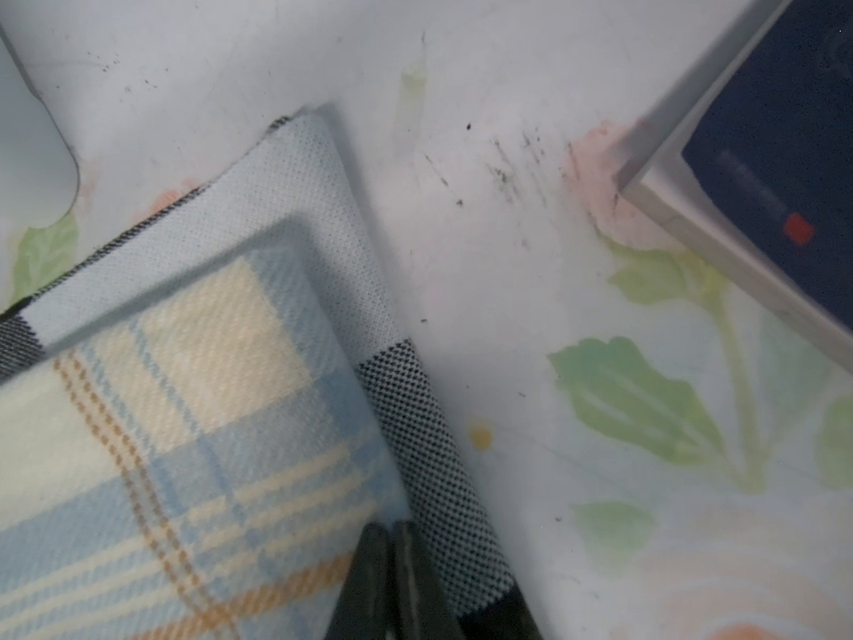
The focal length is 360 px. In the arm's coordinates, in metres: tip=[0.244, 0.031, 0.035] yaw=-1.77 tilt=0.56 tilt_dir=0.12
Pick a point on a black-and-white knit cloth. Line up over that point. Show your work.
Black-and-white knit cloth: pixel (429, 442)
Going straight down, the gripper lands at: (398, 499)
Offset right in the image ~ 0.010 m
Offset up in the image ~ 0.020 m
Image right, in the arm's axes = (cos(yaw), sin(yaw)) = (cos(-1.77), sin(-1.77)) = (-0.198, -0.980)
Image up, in the arm's axes = (-sin(yaw), cos(yaw)) = (0.980, -0.198)
Move = offset right * image right + offset up * image up = 0.010 * (-0.198, -0.980) + 0.020 * (0.980, -0.198) = (0.018, -0.014) m
New position = tip + move = (0.244, 0.031) + (0.018, -0.014) = (0.262, 0.017) m
Length of the move = sqrt(0.018**2 + (-0.014)**2) = 0.023 m
Already lined up (within 0.02 m)? 0.023 >= 0.02, so no
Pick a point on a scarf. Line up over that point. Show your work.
Scarf: pixel (141, 442)
Going straight down, the gripper lands at: (398, 499)
Offset right in the image ~ -0.068 m
Offset up in the image ~ 0.022 m
Image right, in the arm's axes = (cos(yaw), sin(yaw)) = (cos(-1.77), sin(-1.77)) = (-0.198, -0.980)
Image up, in the arm's axes = (-sin(yaw), cos(yaw)) = (0.980, -0.198)
Move = offset right * image right + offset up * image up = -0.068 * (-0.198, -0.980) + 0.022 * (0.980, -0.198) = (0.035, 0.062) m
New position = tip + move = (0.244, 0.031) + (0.035, 0.062) = (0.279, 0.093) m
Length of the move = sqrt(0.035**2 + 0.062**2) = 0.071 m
Already lined up (within 0.02 m)? 0.071 >= 0.02, so no
